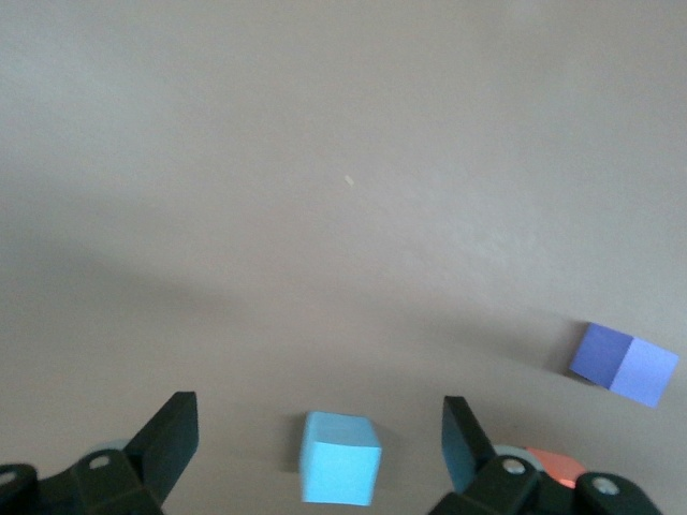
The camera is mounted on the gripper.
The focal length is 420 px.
Work out how far point (135,410) is from the camera's viewpoint. (Unit: cm)
Answer:
39.1 cm
What depth would a depth sensor at the camera report for point (41,420) (cm)?
Answer:
37.8 cm
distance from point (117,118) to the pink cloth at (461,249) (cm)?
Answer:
This image doesn't seem to have a pink cloth in it.
dist the blue block at (338,459) to point (134,269) (cm)?
Answer:
24.9 cm
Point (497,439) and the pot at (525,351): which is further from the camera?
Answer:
This image doesn't seem to have a pot in it.
